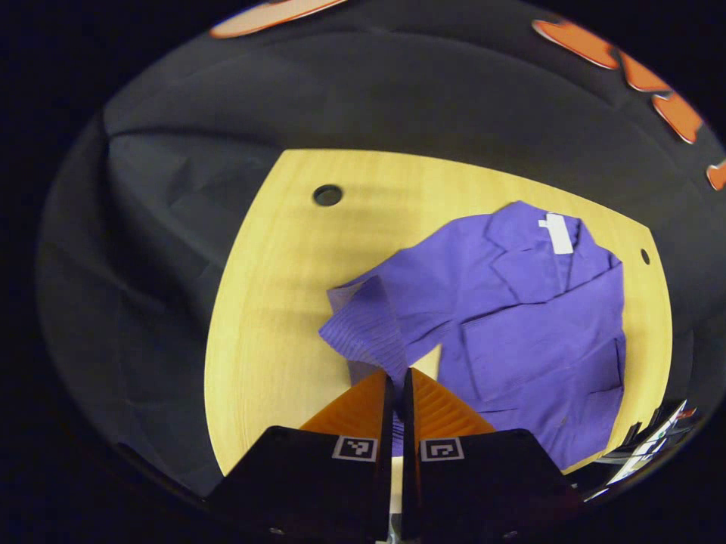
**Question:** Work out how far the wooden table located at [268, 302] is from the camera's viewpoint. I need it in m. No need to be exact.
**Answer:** 0.36 meters.

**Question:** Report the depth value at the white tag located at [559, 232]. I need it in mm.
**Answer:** 370 millimeters.

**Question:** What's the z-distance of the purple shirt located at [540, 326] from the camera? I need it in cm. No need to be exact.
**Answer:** 30 centimeters.

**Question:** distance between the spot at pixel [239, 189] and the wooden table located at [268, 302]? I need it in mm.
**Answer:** 398 millimeters.

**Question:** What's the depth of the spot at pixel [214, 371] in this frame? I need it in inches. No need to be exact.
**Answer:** 12 inches.

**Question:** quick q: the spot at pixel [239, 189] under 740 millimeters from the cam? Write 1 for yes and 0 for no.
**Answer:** 1

